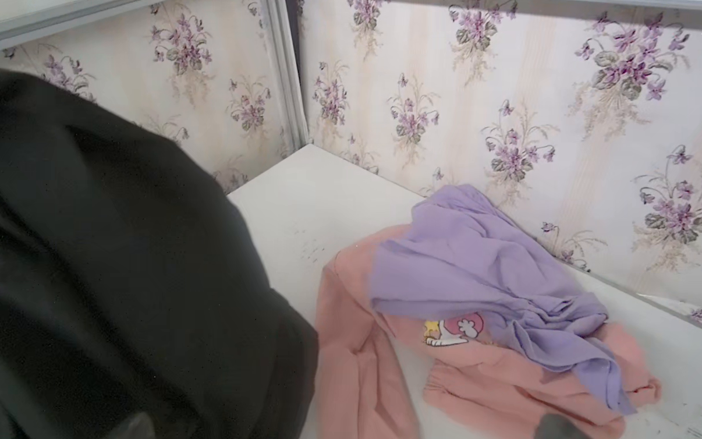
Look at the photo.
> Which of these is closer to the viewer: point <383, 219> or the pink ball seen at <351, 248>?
Not in frame
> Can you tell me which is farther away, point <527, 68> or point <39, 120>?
point <527, 68>
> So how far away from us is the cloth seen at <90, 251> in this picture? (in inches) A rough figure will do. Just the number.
7
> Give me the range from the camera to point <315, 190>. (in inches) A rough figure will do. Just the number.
33
